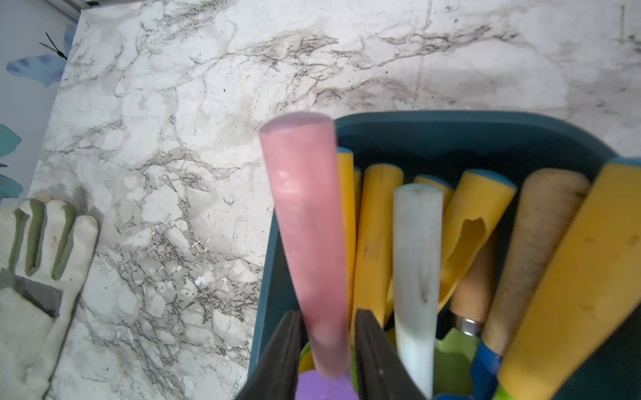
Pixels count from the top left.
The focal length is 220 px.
How far into the scene is the spot at (531, 282), counting from the camera?
(A) 11 cm
(B) 16 cm
Answer: A
Would the spot at (402, 41) be farther from the viewpoint than the spot at (452, 268)?
(A) No
(B) Yes
Answer: B
which is deeper the spot at (482, 268) or the spot at (265, 68)
(A) the spot at (265, 68)
(B) the spot at (482, 268)
Answer: A
What distance is the spot at (495, 244) from the camera at?
(A) 22 cm
(B) 14 cm
Answer: B
depth of the spot at (398, 276)
(A) 7 cm
(B) 12 cm
Answer: B
